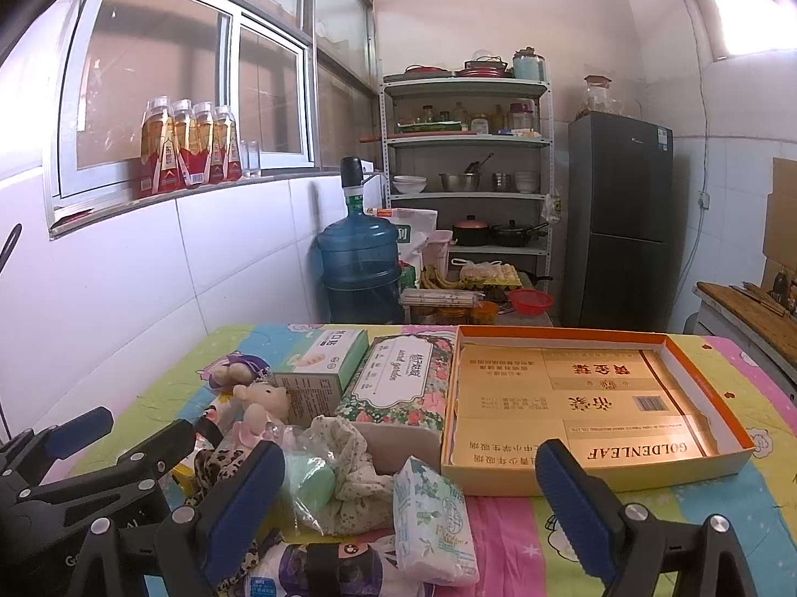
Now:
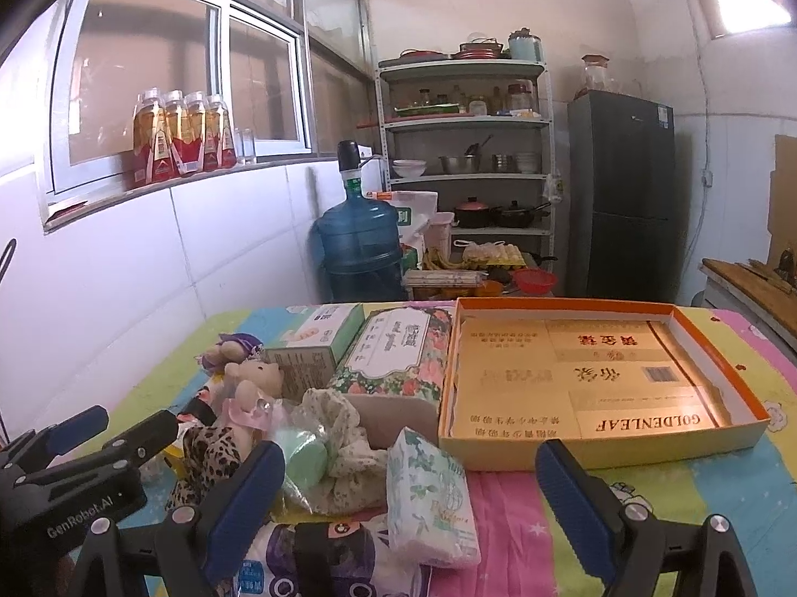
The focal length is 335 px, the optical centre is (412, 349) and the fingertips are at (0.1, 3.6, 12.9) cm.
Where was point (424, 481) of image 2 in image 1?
[429, 507]
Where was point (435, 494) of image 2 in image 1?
[439, 519]
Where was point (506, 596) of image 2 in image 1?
out of view
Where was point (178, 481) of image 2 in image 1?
[187, 499]
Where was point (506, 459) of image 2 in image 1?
[503, 484]
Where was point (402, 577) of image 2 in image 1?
[407, 593]
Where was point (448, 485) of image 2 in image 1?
[450, 510]
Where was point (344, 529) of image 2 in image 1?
[353, 549]
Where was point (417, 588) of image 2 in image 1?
out of view
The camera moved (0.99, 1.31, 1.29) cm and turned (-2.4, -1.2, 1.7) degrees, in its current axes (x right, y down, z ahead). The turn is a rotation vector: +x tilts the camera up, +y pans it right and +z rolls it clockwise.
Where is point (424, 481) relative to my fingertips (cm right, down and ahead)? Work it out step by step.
In image 1: (429, 507)
Lens distortion: too large to triangulate
Depth ≈ 16.7 cm
Right of the camera ≈ 0.6 cm
Down from the camera ≈ 7.0 cm
From the fingertips = (right, down, depth) − fingertips = (0.6, 7.0, 16.7) − (0.1, 3.6, 12.9) = (0.5, 3.4, 3.8) cm
Between the fingers? no
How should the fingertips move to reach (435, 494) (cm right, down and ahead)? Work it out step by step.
In image 1: (439, 519)
Lens distortion: too large to triangulate
Depth ≈ 16.3 cm
Right of the camera ≈ 1.2 cm
Down from the camera ≈ 7.6 cm
From the fingertips = (right, down, depth) − fingertips = (1.2, 7.6, 16.3) − (0.1, 3.6, 12.9) = (1.1, 4.0, 3.4) cm
Between the fingers? no
